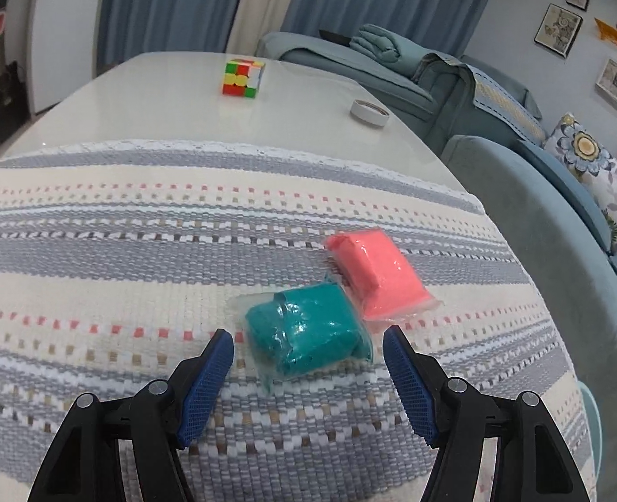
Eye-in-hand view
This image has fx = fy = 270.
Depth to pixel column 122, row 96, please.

I'd say 29.6 centimetres.

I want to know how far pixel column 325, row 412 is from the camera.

It's roughly 11.3 centimetres from the lens.

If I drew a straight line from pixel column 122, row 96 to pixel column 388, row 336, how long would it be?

About 46.4 centimetres, straight-line.

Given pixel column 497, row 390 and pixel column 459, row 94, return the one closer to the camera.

Pixel column 497, row 390 is closer to the camera.

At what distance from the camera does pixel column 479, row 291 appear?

The camera is 21.0 centimetres from pixel column 479, row 291.

